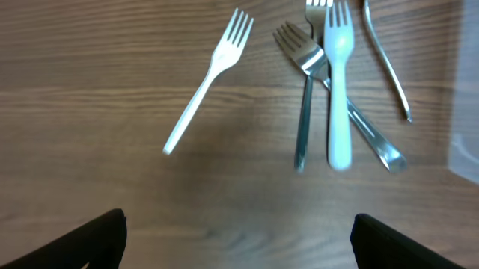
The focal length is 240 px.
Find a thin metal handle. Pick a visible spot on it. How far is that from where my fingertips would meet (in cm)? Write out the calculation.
Where the fingertips would meet: pixel (237, 220), depth ≈ 9.5 cm
Thin metal handle: pixel (303, 128), depth ≈ 25.1 cm
Forward = object depth - fingertip depth = 25.1 - 9.5 = 15.6 cm
Right of the fingertips ≈ 6.6 cm
Down from the fingertips ≈ -4.1 cm
Distance = √(forward² + right² + down²) = √(15.6² + 6.6² + (-4.1)²) = 17.4 cm
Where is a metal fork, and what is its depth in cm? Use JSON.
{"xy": [315, 13], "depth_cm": 23.8}
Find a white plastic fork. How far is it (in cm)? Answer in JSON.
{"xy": [338, 32], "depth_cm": 21.7}
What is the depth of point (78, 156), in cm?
29.6
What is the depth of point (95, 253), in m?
0.076
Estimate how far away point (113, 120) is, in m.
0.284
